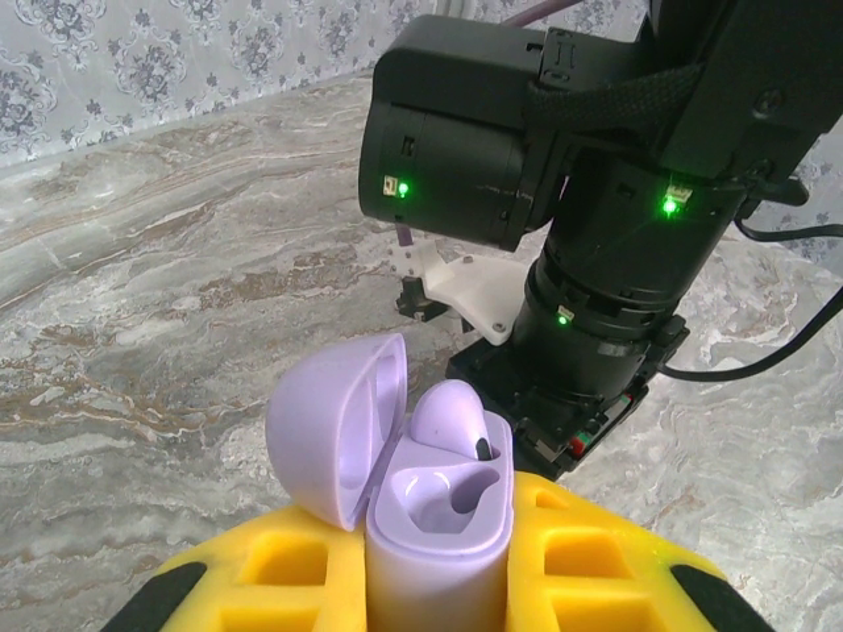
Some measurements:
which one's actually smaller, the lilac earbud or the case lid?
the lilac earbud
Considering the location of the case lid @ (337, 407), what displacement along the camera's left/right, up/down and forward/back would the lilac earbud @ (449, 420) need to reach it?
1.6cm left; 0.5cm up; 1.9cm back
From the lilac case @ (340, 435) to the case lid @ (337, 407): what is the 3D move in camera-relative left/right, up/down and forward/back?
0.1cm left; 0.3cm up; 0.2cm forward
